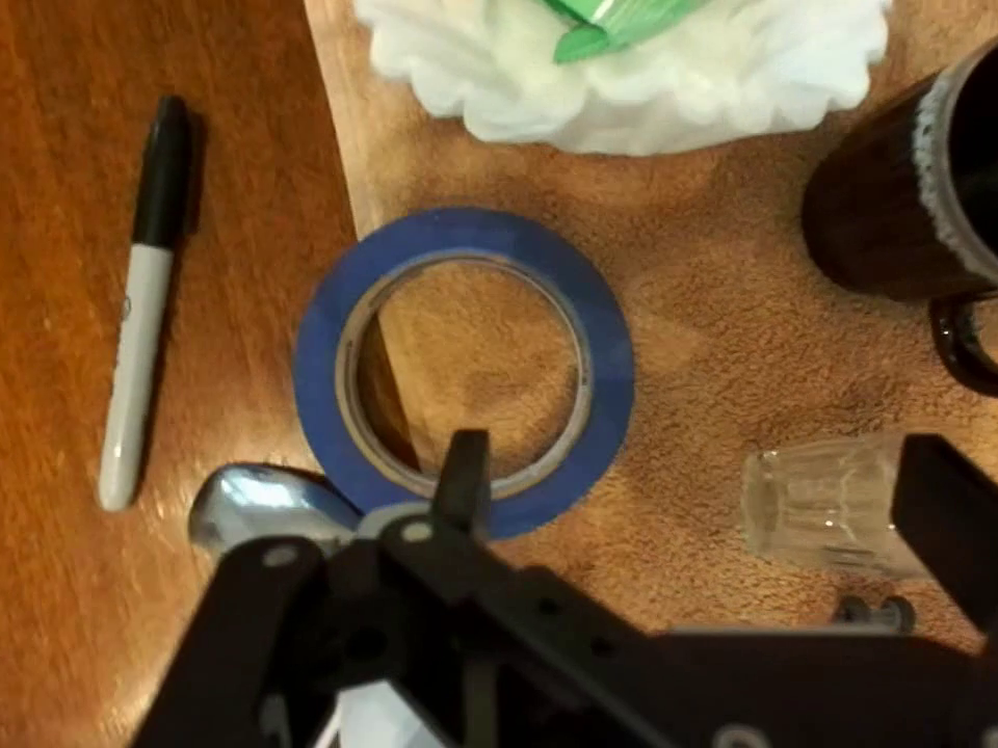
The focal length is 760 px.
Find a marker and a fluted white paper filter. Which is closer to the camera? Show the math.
Marker: at (143, 313), depth ≈ 24.3 cm
Fluted white paper filter: at (634, 104), depth ≈ 21.0 cm
Depths: 21.0 < 24.3
Answer: fluted white paper filter
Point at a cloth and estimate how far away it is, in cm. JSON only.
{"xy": [697, 271], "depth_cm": 27.7}
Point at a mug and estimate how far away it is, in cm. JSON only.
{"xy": [904, 229], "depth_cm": 22.0}
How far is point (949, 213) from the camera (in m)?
0.200
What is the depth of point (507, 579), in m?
0.096
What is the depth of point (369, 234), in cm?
23.7
